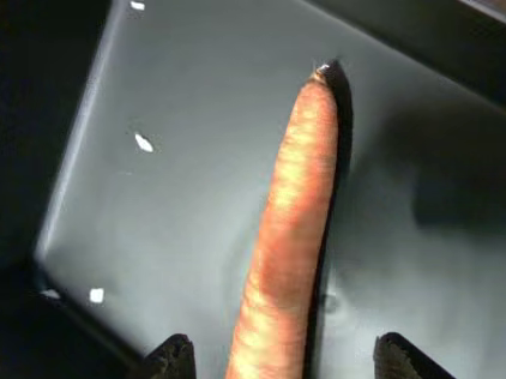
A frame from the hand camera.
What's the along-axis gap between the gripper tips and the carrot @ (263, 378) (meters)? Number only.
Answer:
0.023
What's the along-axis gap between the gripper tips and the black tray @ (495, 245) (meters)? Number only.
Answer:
0.030
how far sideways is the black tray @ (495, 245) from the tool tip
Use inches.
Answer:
right: 2.6
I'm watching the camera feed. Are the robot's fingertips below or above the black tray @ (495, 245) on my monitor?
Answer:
below
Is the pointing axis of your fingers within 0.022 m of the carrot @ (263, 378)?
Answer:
nope
